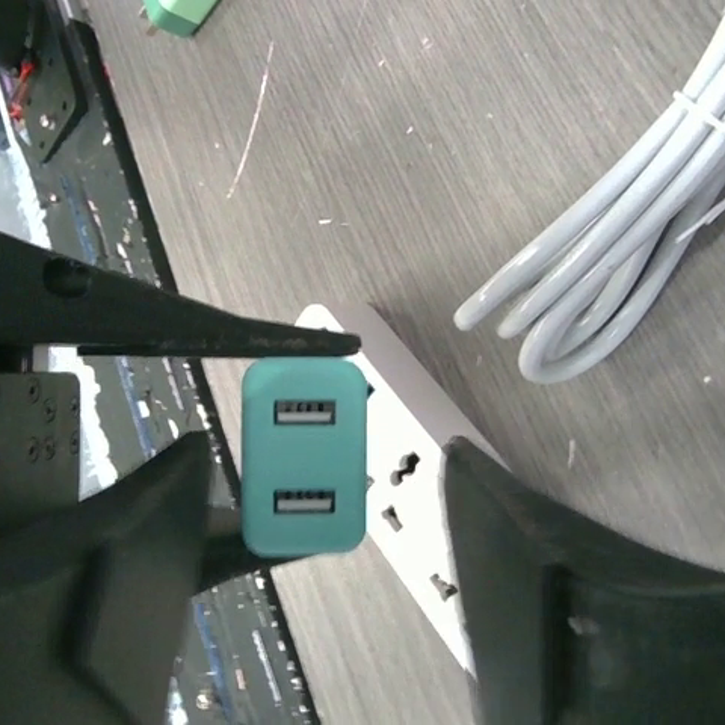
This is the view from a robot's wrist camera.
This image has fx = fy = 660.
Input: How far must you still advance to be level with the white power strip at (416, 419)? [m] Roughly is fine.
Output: Something like 0.06 m.
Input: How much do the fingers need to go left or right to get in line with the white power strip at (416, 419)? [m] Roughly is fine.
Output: That's 0.03 m to the right.
